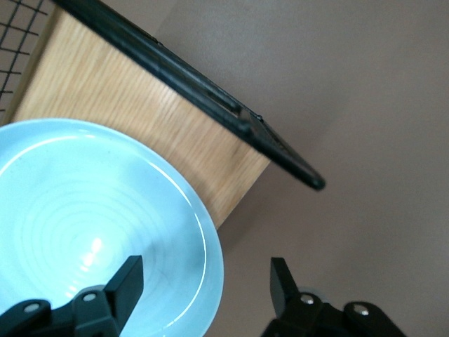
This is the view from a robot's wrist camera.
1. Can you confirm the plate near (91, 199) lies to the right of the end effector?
no
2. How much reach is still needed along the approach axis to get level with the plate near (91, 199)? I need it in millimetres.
Around 17 millimetres forward.
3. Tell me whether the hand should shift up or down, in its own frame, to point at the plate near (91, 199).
It's up in the gripper's frame.
